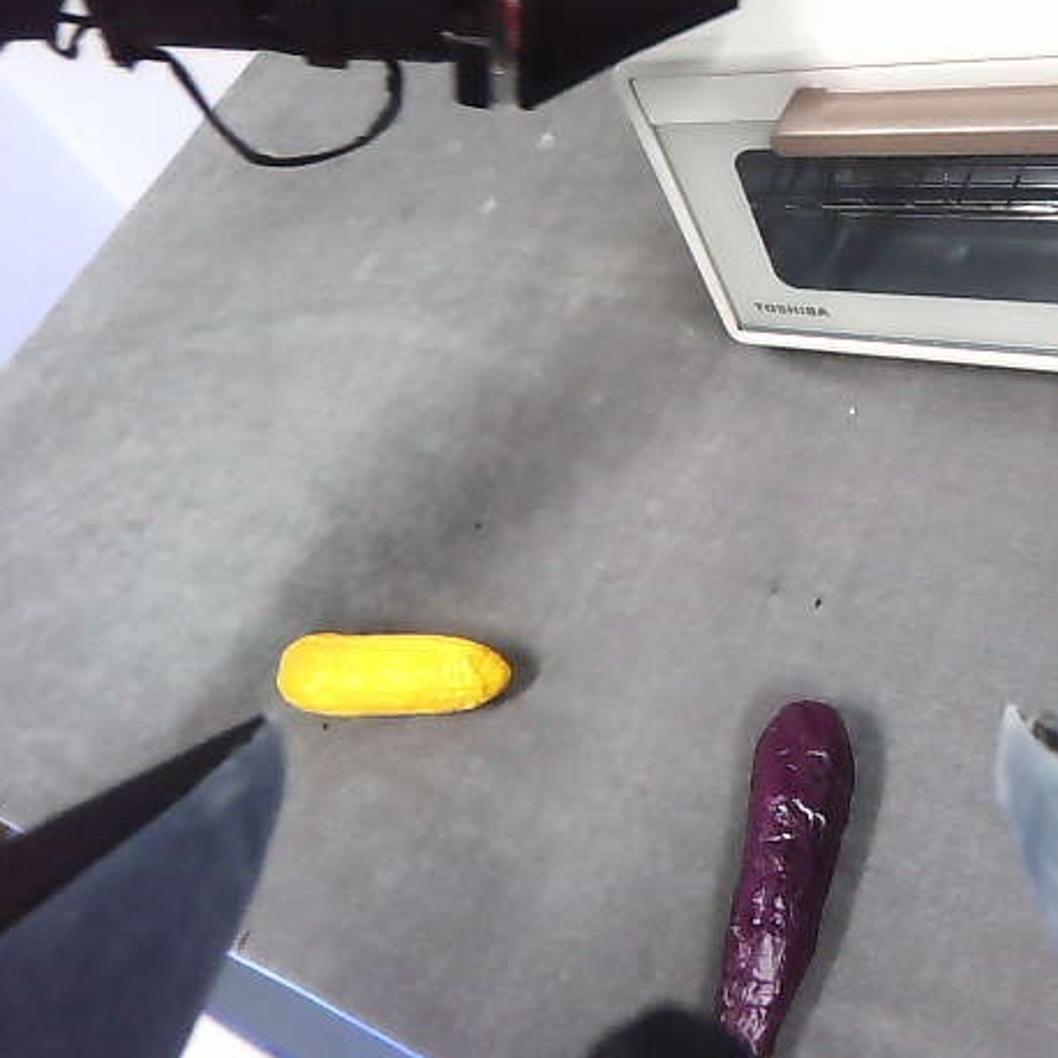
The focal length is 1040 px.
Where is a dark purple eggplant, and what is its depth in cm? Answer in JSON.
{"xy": [805, 756], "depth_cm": 42.3}
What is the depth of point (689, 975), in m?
0.436
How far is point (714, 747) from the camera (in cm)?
48.3
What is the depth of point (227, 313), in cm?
80.9
